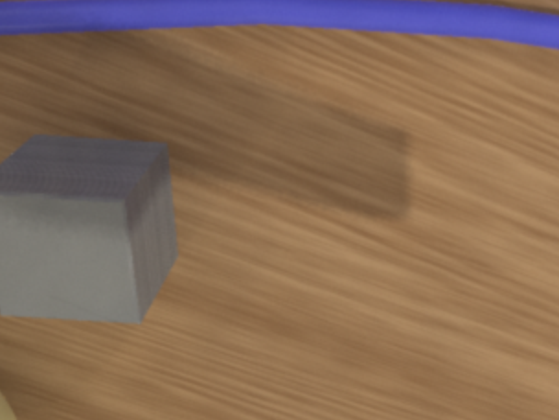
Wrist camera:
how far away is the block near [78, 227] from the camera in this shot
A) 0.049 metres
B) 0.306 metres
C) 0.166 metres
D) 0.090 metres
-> C
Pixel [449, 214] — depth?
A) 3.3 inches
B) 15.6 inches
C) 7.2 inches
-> C
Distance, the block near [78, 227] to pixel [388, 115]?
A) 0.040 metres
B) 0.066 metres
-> B
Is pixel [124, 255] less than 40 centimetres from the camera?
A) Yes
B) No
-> A
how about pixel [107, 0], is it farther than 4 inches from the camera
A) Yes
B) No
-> A
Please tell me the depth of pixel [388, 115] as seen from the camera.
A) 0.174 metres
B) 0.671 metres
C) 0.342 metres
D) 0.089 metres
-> A
